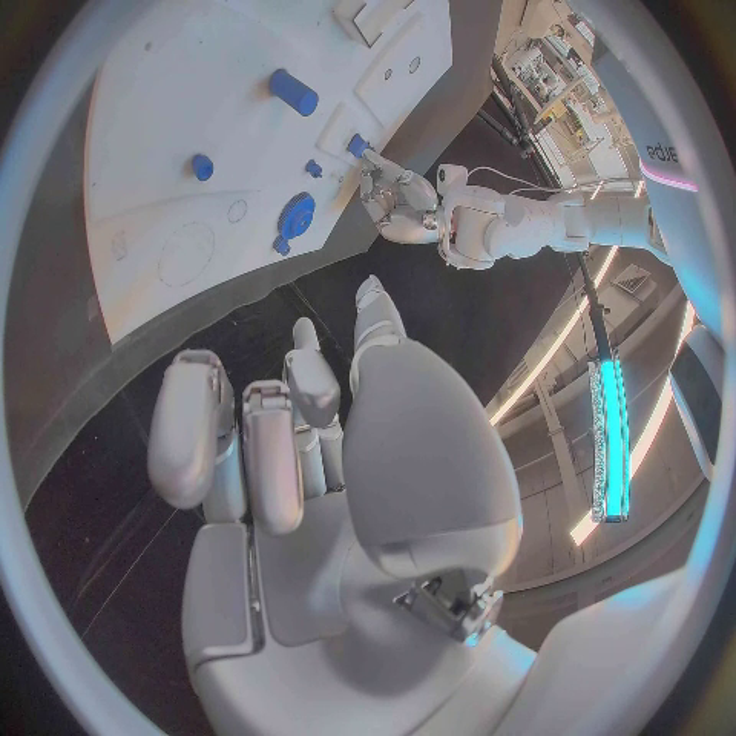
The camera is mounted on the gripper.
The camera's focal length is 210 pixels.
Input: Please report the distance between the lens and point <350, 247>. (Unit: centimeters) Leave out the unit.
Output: 59.6
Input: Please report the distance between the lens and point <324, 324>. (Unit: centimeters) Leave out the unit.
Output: 89.4
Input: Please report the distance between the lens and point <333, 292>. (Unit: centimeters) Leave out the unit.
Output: 93.1
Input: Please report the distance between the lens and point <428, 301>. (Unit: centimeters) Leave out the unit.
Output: 102.1
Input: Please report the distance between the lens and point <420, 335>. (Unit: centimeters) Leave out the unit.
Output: 107.0
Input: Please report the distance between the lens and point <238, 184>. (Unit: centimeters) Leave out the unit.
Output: 14.3
